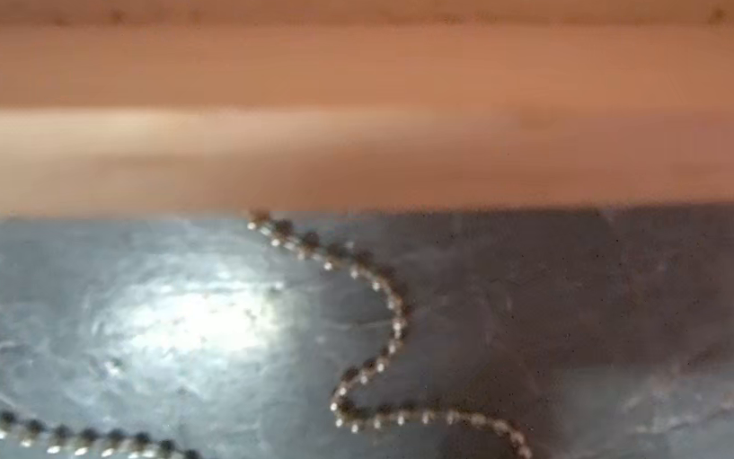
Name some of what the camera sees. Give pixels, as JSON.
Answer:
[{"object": "silver ball-chain necklace", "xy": [151, 450]}]

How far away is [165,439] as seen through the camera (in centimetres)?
10.2

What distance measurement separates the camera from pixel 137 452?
0.103 meters

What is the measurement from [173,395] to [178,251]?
0.022 meters

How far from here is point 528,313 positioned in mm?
87

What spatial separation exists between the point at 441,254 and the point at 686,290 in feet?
0.120

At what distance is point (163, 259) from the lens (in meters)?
0.090

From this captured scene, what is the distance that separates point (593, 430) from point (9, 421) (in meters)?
0.088

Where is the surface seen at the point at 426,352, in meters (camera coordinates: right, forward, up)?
(0.010, 0.091, -0.017)

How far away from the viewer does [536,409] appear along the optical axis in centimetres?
9.4

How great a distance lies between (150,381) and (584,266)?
0.065 meters

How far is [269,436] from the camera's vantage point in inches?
3.95

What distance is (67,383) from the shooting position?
0.100m

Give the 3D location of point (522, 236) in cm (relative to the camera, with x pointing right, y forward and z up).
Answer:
(2.2, 8.2, -0.1)

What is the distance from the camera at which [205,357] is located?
3.76 inches
